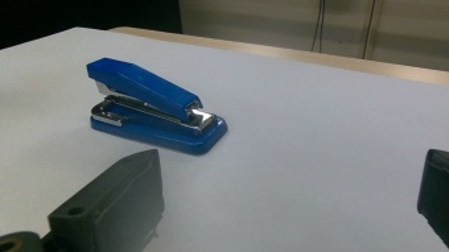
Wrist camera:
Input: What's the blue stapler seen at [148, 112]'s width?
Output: ~5.7cm.
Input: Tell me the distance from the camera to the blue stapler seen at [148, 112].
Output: ~25.6cm.
